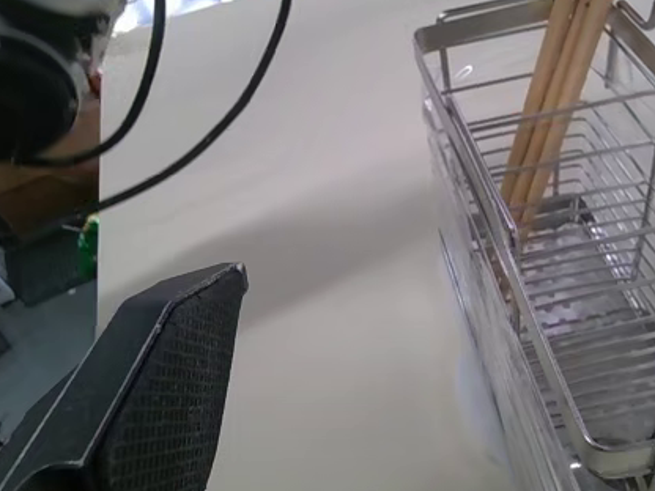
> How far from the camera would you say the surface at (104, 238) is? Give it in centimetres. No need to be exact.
That's 45 cm.
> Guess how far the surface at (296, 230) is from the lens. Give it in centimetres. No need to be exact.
About 41 cm.
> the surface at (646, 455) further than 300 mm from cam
No.
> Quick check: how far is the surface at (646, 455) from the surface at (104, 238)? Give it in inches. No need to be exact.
About 16 in.
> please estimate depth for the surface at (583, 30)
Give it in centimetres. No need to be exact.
I'd say 26 cm.
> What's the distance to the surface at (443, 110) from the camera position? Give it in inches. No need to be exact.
The surface at (443, 110) sits about 9 in away.
